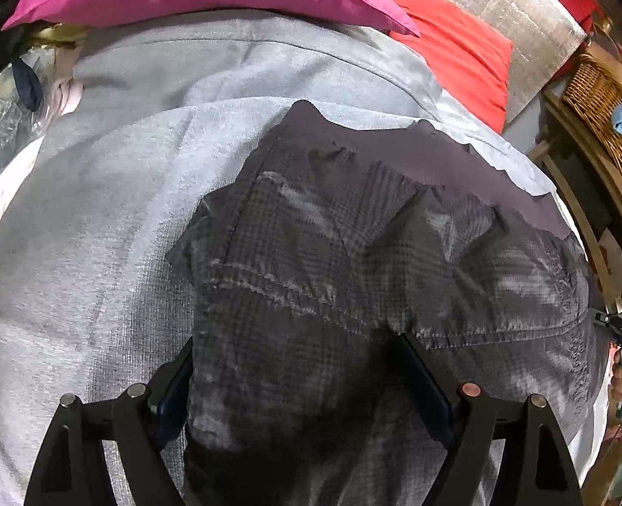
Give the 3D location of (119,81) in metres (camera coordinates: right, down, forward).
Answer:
(-0.192, -0.179, 0.176)

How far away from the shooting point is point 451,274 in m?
0.129

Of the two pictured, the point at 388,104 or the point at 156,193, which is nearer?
the point at 156,193

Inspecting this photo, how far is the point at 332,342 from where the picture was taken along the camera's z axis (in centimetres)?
9.4

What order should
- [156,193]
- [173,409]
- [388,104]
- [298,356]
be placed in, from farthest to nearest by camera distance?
1. [388,104]
2. [156,193]
3. [298,356]
4. [173,409]

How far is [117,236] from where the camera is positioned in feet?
0.411

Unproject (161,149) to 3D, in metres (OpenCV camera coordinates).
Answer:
(-0.108, -0.077, 0.162)

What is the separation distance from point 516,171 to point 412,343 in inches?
20.33

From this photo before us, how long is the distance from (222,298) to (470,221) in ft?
0.522

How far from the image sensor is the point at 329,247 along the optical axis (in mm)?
112

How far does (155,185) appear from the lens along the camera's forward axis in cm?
14.7

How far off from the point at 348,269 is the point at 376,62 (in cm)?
29.3

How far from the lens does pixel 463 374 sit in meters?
0.101

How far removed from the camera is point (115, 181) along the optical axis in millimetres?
140

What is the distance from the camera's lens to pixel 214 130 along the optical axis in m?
0.183

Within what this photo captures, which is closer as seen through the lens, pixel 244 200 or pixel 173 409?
pixel 173 409

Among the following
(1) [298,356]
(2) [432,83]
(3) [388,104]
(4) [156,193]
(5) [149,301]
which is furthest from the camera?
(2) [432,83]

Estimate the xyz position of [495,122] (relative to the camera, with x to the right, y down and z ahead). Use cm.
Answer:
(48.8, -34.6, 51.3)

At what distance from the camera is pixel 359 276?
0.373ft

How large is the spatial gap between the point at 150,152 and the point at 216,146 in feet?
0.165

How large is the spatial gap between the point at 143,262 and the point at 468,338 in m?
0.173

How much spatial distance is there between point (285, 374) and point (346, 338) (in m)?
0.028

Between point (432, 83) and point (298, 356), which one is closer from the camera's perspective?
point (298, 356)
